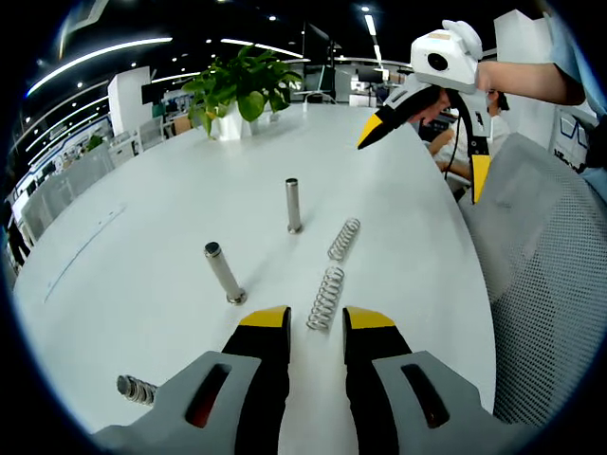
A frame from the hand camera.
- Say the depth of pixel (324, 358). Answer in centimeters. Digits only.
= 11.2
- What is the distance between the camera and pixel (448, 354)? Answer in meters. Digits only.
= 0.099
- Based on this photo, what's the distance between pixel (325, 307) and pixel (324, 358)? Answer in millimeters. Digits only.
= 41
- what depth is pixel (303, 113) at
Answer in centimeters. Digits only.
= 99.0
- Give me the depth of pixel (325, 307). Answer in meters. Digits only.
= 0.143
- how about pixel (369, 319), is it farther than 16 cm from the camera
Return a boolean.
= False
